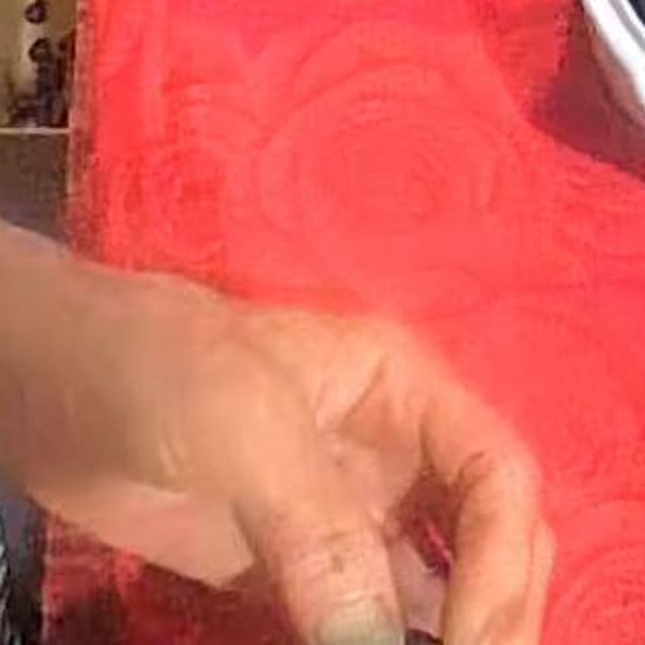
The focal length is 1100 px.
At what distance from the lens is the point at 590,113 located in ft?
1.025

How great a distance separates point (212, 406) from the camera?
228mm

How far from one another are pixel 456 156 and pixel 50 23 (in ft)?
1.973

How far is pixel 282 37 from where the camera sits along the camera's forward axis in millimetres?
325

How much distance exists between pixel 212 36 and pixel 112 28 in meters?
0.032

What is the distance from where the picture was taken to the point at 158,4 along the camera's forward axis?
0.334 metres

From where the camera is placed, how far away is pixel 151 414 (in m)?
0.231

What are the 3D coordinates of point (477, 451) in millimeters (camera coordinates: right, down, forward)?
(33, 27, 239)

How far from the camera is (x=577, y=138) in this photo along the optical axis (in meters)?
0.313

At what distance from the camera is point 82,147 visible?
0.339 metres

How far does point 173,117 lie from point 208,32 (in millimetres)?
28

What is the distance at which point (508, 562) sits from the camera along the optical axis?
0.222 meters

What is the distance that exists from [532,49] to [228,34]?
0.091 m

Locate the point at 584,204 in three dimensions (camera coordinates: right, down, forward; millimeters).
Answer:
(75, -33, 311)

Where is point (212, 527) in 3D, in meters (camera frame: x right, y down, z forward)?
(-0.024, 0.045, 0.268)

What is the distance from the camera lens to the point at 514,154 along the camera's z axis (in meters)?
0.315

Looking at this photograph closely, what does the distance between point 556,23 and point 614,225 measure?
0.211ft
